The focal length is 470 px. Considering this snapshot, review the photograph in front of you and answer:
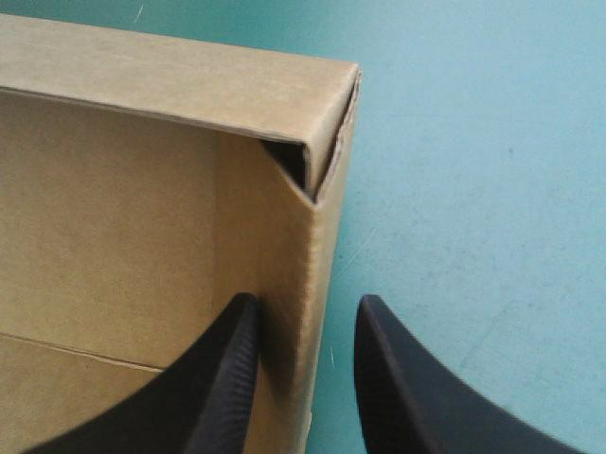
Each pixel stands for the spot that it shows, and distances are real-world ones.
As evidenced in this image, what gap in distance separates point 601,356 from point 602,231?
6.7 centimetres

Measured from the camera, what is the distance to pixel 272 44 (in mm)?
294

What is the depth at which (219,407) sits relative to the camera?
0.074 meters

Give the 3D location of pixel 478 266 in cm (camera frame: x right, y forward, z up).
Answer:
(9.9, 26.3, -3.4)

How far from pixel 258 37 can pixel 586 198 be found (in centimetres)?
21.6

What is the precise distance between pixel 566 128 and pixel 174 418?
0.278 metres

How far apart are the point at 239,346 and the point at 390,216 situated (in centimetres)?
19.1

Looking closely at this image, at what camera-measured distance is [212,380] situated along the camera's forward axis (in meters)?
0.079

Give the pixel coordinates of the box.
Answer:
(142, 207)

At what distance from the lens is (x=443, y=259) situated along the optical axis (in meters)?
0.265

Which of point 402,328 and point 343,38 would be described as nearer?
point 402,328

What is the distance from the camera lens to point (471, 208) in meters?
0.269

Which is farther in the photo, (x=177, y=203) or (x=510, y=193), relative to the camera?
(x=510, y=193)

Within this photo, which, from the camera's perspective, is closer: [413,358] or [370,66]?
[413,358]

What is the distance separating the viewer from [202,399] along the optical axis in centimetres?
7.2

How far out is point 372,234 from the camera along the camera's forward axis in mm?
270

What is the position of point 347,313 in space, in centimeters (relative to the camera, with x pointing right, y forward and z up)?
(2.6, 26.3, -6.1)

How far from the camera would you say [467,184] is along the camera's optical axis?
271 millimetres
